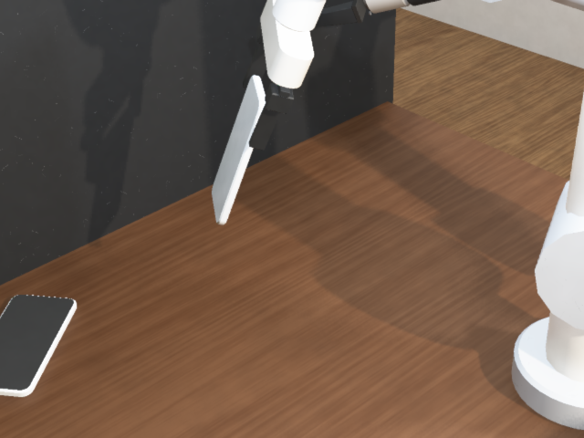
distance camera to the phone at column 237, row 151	42 inches.
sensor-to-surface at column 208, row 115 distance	54 inches.
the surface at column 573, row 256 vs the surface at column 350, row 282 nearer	The surface at column 573, row 256.
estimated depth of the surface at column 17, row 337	45 inches.
